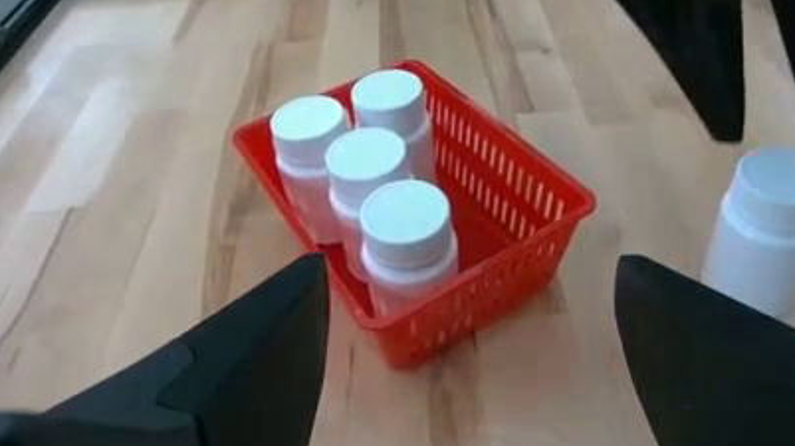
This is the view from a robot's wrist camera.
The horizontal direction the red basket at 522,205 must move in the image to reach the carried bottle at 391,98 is left.
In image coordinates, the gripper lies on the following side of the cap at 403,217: right.
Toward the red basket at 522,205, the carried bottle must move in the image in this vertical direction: down.
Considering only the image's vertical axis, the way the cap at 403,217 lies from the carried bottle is down.
